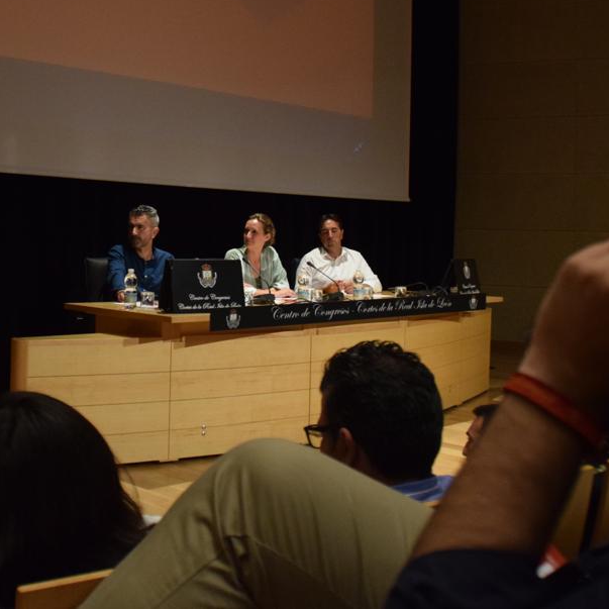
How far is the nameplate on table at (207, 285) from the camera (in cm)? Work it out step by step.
Opposite edges: (160, 285), (244, 285)
Actual size across the view: about 39.4 cm
Size in the image = 244 - 160 = 84 px
Focal length: about 910 px
Depth = focal length * actual size / size in the image = 910 * 39.4 / 84 = 426.8 cm
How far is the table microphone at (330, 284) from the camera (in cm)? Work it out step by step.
Opposite edges: (312, 261), (329, 299)
Actual size across the view: about 24.6 cm
Size in the image = sqrt((329 - 312)^2 + (299 - 261)^2) = 42 px
Depth = focal length * actual size / size in the image = 910 * 24.6 / 42 = 533.0 cm
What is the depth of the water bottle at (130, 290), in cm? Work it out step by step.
Opposite edges: (129, 268), (131, 307)
Actual size across the view: about 19.5 cm
Size in the image = sqrt((131 - 129)^2 + (307 - 268)^2) = 39 px
Depth = focal length * actual size / size in the image = 910 * 19.5 / 39 = 455.0 cm
